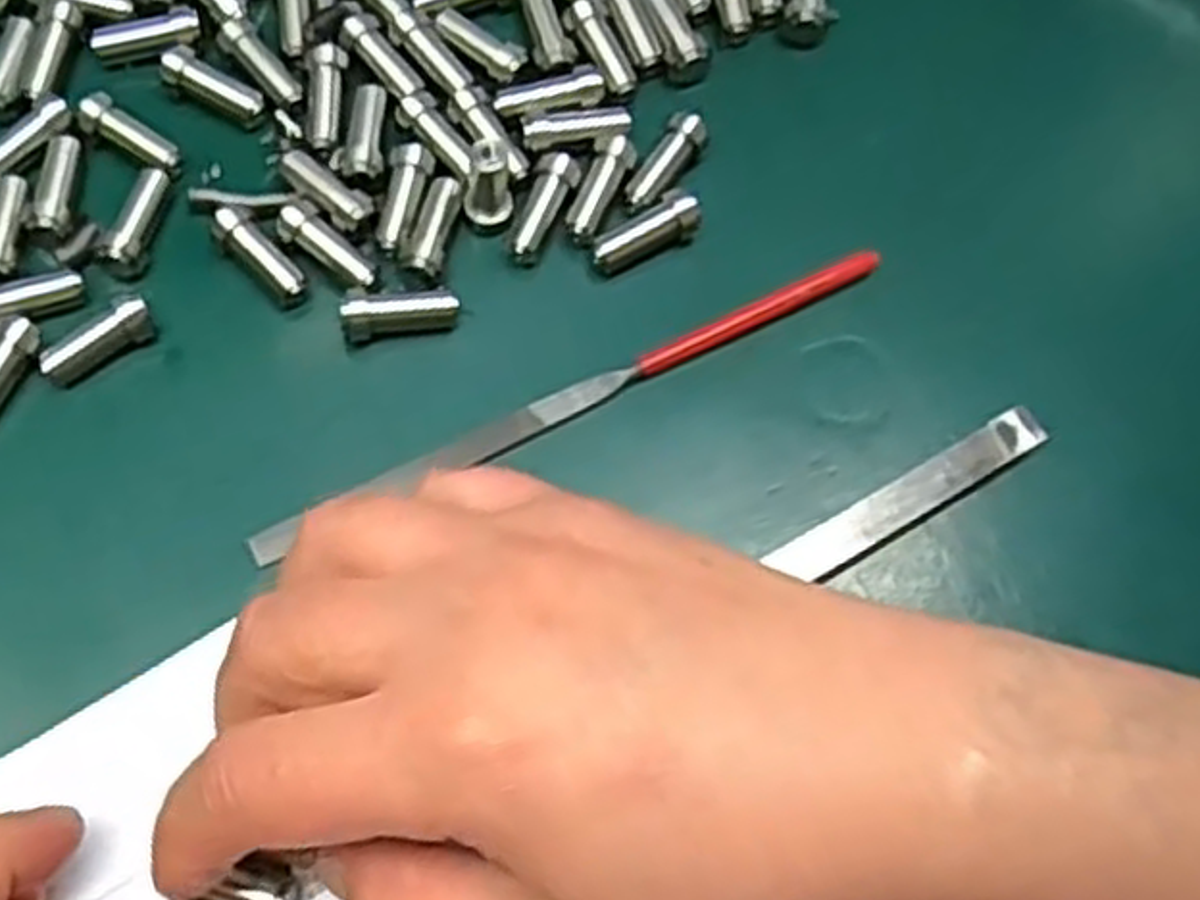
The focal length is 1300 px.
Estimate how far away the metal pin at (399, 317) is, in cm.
30.0
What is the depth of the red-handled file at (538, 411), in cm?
30.0
